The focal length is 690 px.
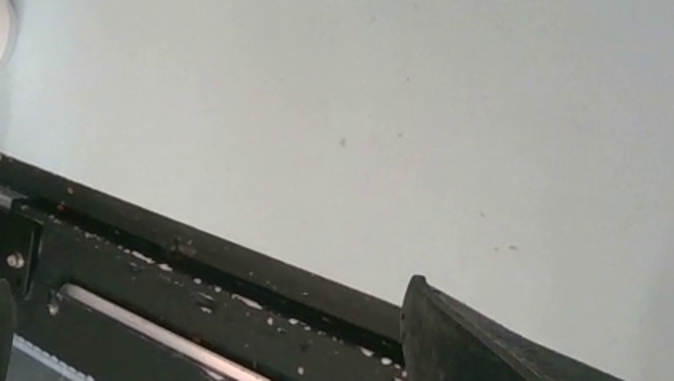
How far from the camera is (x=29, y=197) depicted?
0.567 metres

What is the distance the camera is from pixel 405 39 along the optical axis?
16.66 inches

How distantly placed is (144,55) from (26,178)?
6.62 inches

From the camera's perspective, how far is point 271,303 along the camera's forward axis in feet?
1.550

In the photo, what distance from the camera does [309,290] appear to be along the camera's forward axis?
0.459 m

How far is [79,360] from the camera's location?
21.29 inches

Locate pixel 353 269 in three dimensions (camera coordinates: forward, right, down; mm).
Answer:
(444, 8, 50)

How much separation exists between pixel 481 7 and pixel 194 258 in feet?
0.834

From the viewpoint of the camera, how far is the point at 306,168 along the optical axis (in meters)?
0.454

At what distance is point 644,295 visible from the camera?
1.248ft

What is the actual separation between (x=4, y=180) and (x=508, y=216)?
1.403ft

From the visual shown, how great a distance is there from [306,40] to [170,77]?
0.366ft

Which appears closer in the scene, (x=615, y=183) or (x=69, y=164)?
(x=615, y=183)

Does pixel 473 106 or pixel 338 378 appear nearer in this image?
pixel 473 106

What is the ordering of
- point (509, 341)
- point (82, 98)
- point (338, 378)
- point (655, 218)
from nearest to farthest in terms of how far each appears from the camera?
point (509, 341), point (655, 218), point (338, 378), point (82, 98)

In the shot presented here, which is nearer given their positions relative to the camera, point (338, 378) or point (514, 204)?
point (514, 204)

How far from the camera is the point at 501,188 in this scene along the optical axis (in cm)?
40.6

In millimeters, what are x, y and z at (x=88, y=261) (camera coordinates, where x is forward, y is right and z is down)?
(535, -201, 58)

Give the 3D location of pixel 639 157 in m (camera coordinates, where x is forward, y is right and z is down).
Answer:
(0.378, 0.149, -0.016)

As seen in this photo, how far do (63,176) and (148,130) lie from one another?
0.324 ft

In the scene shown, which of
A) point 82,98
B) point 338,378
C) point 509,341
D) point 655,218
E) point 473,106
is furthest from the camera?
point 82,98

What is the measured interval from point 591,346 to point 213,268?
0.804 feet

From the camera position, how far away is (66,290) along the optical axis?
0.544m
